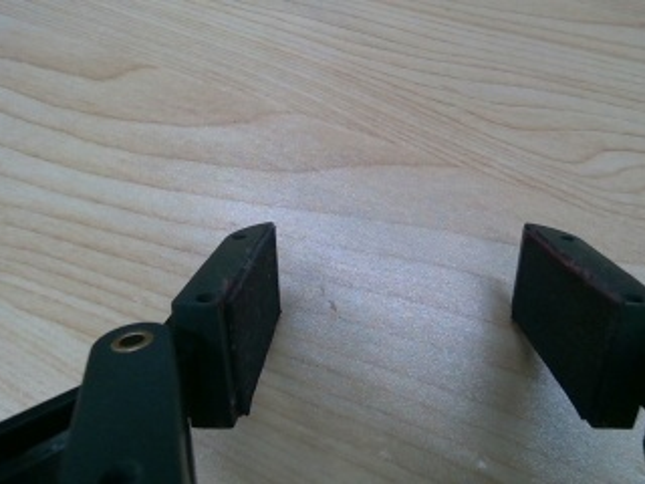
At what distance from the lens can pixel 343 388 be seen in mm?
100

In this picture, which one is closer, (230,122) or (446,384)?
(446,384)

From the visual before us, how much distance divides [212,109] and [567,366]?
123mm

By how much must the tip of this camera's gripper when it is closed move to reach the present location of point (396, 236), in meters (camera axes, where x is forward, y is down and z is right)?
(0.006, -0.008, 0.001)

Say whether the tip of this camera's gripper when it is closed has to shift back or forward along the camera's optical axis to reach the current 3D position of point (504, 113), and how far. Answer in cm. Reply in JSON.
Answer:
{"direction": "forward", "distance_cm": 2.4}

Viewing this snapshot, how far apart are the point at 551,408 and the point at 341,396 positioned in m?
0.047

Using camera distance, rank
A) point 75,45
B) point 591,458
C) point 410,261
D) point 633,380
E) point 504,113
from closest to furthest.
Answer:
point 633,380, point 591,458, point 410,261, point 504,113, point 75,45

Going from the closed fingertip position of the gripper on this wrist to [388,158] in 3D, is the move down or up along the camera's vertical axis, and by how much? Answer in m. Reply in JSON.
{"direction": "up", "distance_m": 0.031}

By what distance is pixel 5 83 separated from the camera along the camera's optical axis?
15.5 centimetres

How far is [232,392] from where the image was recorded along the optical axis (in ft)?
0.228

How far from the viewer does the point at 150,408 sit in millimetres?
53

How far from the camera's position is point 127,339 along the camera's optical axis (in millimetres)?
67

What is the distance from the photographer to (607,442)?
89mm

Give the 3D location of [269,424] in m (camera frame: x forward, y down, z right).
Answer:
(0.097, 0.040, -0.012)

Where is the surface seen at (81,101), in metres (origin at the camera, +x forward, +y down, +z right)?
(0.149, -0.046, -0.078)

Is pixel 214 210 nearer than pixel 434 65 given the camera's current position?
Yes

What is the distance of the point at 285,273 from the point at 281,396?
0.030 meters

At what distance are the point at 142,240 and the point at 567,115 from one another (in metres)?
0.133

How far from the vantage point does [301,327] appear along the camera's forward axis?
4.21 inches

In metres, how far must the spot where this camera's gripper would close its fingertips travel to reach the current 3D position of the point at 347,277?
0.013

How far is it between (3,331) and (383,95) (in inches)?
4.84

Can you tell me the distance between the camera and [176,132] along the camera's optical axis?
0.140m

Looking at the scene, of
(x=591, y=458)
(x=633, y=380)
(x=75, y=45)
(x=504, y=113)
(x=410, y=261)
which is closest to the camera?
(x=633, y=380)

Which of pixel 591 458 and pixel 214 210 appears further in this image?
pixel 214 210

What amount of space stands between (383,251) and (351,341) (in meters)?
0.026

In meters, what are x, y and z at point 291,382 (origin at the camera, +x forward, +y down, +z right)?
(0.101, 0.032, -0.007)

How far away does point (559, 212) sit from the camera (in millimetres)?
117
